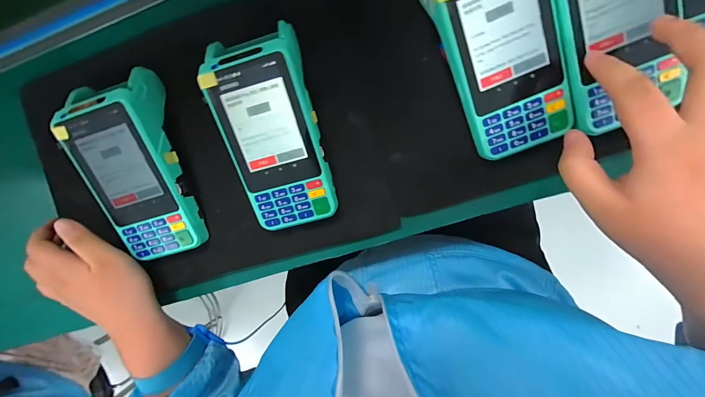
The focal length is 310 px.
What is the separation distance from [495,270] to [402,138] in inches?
6.97

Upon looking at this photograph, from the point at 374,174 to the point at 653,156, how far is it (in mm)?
191

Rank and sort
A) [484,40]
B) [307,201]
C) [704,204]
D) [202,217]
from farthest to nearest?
[202,217]
[307,201]
[484,40]
[704,204]

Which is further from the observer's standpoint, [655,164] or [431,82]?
[431,82]

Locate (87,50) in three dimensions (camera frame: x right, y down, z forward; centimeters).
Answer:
(-27.2, -15.1, 32.2)

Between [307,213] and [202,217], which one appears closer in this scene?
[307,213]

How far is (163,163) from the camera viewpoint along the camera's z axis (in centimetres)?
27.7

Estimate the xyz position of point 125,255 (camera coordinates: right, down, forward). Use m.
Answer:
(-0.218, 0.055, 0.301)

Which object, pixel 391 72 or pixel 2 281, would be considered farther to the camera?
pixel 2 281

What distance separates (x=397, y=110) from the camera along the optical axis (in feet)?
0.963

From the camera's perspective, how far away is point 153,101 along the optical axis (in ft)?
0.920

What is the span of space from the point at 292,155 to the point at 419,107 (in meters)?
0.126

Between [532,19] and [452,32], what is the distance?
5.7cm

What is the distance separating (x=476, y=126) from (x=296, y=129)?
0.476ft

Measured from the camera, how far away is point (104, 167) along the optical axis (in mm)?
269

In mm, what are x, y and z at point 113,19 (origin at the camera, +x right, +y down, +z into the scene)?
(-242, -182, 319)

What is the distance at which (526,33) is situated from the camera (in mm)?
228

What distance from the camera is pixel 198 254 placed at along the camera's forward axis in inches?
12.71

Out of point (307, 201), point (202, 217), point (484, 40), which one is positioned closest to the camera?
point (484, 40)

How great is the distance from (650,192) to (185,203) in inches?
13.32

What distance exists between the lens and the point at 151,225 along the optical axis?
0.290 metres

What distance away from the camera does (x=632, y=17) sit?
21.9 centimetres

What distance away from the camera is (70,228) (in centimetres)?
27.8
